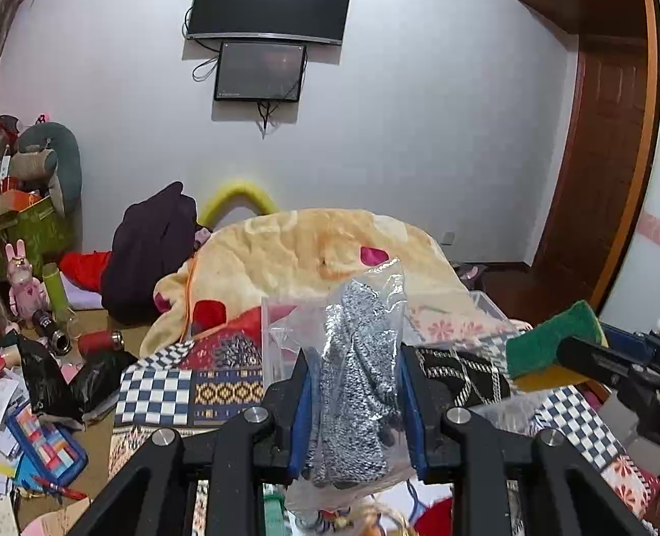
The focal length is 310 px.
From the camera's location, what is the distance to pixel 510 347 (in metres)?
0.169

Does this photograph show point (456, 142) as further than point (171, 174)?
Yes

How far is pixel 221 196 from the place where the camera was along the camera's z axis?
1472 millimetres

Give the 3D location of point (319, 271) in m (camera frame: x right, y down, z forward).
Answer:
(-0.026, 0.007, 0.766)

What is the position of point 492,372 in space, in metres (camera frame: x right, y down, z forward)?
(0.171, 0.111, 0.288)

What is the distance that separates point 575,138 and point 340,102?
170.4 centimetres

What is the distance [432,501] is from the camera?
0.192 metres

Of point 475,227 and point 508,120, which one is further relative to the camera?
point 475,227

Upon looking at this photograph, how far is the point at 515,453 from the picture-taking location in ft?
0.193

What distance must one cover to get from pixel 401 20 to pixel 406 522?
1.846 metres

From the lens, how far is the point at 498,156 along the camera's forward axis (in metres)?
1.726

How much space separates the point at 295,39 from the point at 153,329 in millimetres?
1313

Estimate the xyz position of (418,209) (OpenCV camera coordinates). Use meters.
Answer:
(0.521, -0.348, 1.785)

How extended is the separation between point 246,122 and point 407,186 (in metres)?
0.933

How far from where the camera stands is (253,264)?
760 mm

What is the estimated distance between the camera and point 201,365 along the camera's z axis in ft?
1.226

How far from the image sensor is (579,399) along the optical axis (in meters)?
0.275

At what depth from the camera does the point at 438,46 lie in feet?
4.346

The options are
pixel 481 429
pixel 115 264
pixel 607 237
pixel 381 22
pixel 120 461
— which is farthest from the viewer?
pixel 607 237

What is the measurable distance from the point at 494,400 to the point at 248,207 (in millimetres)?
1471

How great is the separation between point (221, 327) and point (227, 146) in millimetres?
1173

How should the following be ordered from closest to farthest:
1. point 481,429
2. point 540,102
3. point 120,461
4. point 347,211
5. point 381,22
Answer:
point 481,429 < point 120,461 < point 347,211 < point 381,22 < point 540,102

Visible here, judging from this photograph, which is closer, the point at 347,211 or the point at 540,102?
the point at 347,211
